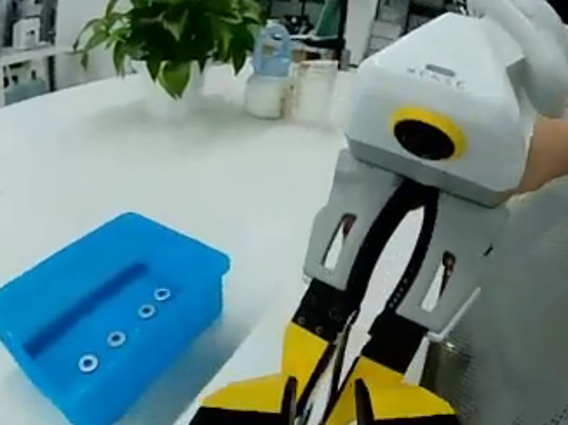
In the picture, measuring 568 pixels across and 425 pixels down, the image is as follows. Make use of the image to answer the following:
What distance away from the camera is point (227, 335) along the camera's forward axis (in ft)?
0.899

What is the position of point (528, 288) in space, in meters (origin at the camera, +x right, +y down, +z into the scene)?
(0.190, 0.063, 0.239)

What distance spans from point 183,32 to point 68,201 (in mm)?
374

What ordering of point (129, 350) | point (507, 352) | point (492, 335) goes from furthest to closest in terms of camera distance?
point (492, 335), point (507, 352), point (129, 350)

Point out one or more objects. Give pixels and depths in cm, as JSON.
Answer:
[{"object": "container", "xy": [49, 303], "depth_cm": 24.3}]

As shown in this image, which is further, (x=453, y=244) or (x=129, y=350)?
(x=129, y=350)

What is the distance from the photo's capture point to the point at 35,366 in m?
0.167

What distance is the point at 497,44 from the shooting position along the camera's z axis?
0.099 metres

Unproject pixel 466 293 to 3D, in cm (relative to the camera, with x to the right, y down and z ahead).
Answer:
(7.4, 3.4, 13.6)

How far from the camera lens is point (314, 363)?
148 mm

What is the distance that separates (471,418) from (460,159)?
0.212 m

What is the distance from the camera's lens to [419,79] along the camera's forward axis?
0.101 m

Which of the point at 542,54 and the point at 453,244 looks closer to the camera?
the point at 542,54

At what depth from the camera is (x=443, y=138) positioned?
0.107m

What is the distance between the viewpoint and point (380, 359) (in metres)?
0.140

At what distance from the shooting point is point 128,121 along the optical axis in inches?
28.15

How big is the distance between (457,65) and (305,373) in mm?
133

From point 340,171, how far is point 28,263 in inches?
13.07
